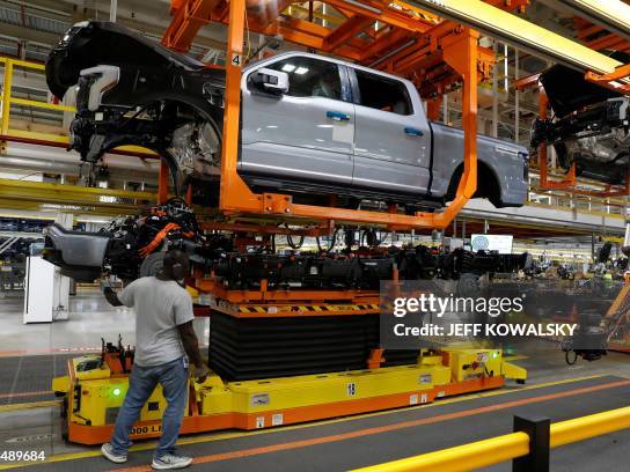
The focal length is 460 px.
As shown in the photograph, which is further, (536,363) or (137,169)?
(536,363)

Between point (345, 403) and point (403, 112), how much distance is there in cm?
311

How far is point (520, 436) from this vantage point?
1.28 metres

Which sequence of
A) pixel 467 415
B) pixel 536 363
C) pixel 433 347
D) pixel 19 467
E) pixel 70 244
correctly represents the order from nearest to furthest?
pixel 19 467 → pixel 70 244 → pixel 467 415 → pixel 433 347 → pixel 536 363

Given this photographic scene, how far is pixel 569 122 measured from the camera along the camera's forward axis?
24.3 ft

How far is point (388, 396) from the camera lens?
186 inches

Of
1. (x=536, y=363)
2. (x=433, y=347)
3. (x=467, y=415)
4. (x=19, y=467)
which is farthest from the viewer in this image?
(x=536, y=363)

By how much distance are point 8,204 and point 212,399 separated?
15.4 feet

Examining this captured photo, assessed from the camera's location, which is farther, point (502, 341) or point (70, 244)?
point (502, 341)

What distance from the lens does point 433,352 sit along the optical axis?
5477mm

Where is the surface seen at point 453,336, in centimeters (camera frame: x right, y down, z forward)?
(211, 153, 694)

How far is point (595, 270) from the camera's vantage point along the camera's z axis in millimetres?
9181

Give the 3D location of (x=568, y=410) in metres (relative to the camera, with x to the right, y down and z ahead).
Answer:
(2.78, 1.92, 5.00)

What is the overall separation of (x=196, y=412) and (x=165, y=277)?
1300mm

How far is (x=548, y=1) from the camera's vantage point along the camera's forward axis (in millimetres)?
3174

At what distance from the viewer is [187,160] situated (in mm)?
4753

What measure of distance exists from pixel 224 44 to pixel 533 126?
548 cm

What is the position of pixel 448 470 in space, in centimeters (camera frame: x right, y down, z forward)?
(33, 57, 111)

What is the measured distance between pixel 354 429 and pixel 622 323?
12.6ft

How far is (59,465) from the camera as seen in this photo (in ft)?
10.8

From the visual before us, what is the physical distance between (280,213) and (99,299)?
1192 centimetres

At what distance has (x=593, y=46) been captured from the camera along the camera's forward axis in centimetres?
659

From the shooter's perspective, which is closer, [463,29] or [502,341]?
[463,29]
